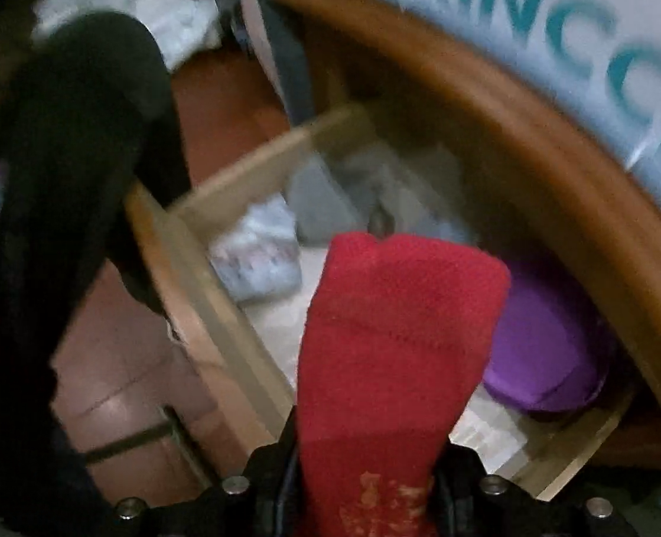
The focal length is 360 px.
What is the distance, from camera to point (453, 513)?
2.55 inches

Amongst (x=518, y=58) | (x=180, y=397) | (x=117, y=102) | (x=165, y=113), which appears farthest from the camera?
(x=180, y=397)

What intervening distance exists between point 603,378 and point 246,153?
78.0cm

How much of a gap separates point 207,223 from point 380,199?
0.605ft

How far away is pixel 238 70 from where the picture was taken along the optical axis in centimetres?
94.8

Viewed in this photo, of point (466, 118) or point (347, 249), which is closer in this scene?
point (347, 249)

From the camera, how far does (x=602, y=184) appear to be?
4.74 inches

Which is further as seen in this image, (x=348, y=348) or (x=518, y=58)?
(x=518, y=58)

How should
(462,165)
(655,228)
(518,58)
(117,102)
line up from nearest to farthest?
(655,228)
(518,58)
(117,102)
(462,165)

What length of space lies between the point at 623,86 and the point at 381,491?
0.580ft

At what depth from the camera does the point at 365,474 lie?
7.9cm

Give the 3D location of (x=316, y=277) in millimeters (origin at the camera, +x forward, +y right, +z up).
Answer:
(356, -14, -9)

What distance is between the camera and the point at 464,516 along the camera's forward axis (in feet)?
0.207

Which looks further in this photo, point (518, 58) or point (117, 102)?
point (117, 102)

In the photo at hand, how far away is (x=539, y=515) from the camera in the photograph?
0.175ft

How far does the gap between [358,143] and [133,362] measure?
0.654 meters

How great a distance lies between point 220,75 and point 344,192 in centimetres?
83.0

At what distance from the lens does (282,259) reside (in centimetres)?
36.8

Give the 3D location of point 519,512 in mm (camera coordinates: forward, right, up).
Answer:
(56, 39, -51)

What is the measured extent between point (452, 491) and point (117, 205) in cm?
27.9

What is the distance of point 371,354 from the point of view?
0.264 feet

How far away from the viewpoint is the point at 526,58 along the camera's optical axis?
0.138 meters

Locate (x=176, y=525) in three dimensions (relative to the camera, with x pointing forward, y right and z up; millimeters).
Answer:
(63, -38, -57)
